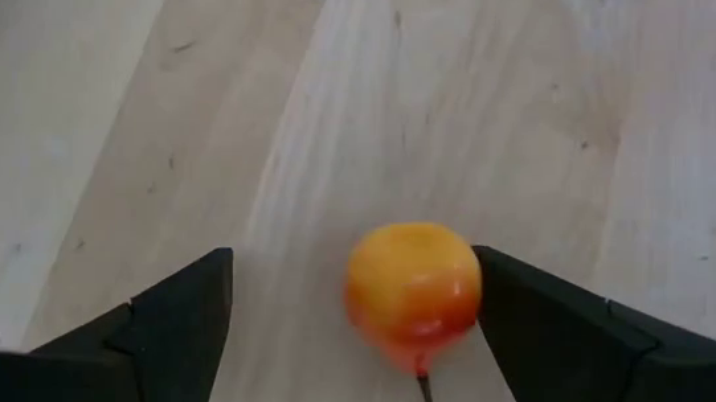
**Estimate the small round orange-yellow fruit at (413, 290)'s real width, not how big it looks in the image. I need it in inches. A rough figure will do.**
1 inch

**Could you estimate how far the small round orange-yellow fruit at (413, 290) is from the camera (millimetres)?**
89 millimetres

